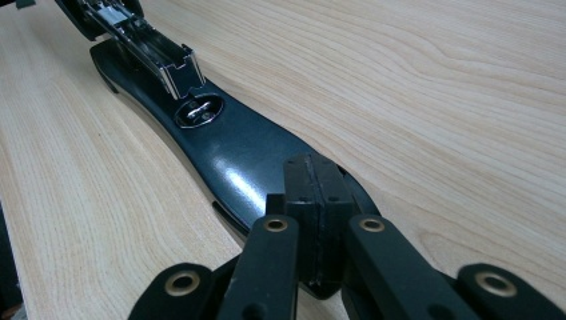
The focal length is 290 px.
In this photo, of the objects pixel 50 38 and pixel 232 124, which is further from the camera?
pixel 50 38

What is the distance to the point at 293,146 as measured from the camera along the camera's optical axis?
121mm

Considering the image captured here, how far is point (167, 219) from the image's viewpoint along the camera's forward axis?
135mm

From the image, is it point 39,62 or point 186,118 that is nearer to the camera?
point 186,118

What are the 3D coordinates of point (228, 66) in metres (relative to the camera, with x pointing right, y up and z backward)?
(-0.039, 0.068, -0.210)

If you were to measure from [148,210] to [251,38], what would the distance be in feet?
0.52

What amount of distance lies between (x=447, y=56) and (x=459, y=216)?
11.7 cm

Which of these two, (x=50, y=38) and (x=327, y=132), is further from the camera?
(x=50, y=38)

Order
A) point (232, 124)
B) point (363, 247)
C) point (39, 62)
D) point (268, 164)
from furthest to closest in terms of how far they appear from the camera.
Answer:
point (39, 62)
point (232, 124)
point (268, 164)
point (363, 247)

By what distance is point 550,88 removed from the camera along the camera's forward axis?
0.514 ft

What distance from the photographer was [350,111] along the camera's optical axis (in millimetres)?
165

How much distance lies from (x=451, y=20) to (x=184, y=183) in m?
0.22

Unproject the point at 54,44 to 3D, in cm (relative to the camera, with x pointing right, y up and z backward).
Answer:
(-21.4, 10.8, -27.0)

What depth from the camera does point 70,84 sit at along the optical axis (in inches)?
8.69

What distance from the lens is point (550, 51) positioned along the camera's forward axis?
0.18 metres

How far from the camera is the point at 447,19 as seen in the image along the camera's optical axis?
0.697 feet

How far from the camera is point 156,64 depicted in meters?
0.14

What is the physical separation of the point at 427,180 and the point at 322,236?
3.12 inches

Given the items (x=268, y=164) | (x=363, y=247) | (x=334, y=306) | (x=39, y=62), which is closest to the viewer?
(x=363, y=247)

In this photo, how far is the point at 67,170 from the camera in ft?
0.54

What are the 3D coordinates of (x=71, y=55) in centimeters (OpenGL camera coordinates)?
(-18.4, 9.1, -25.1)

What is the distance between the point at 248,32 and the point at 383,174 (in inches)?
6.61

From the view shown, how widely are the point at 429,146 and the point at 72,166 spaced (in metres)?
0.19
